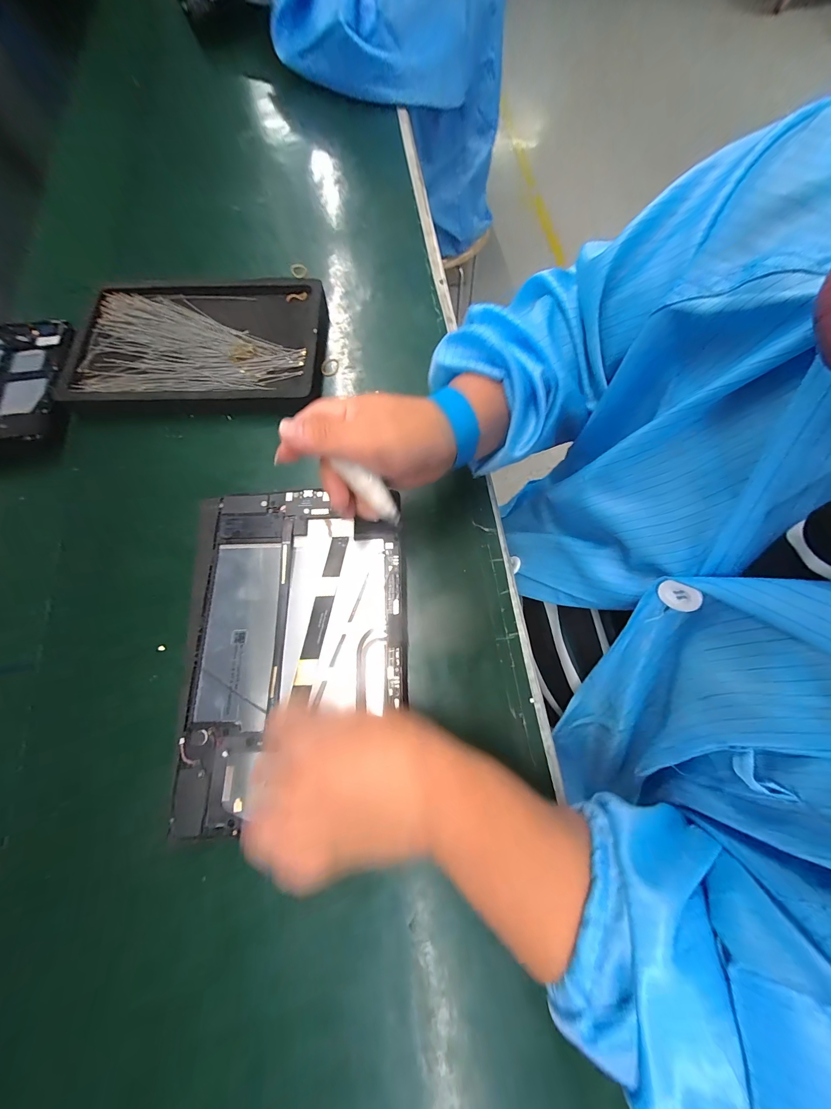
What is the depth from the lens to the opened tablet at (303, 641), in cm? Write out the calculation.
Edges: (268, 492), (237, 835)
Actual size across the view ≈ 25.5 cm
Apparent size = sqrt((268 - 237)^2 + (835 - 492)^2) = 344 px
Focal length ≈ 360 px
Depth = focal length * actual size / apparent size = 360 * 25.5 / 344 = 26.7 cm
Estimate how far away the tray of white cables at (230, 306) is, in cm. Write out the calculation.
Edges: (71, 344), (327, 349)
Actual size across the view ≈ 26.2 cm
Apparent size = sqrt((327 - 71)^2 + (349 - 344)^2) = 256 px
Depth = focal length * actual size / apparent size = 360 * 26.2 / 256 = 36.8 cm
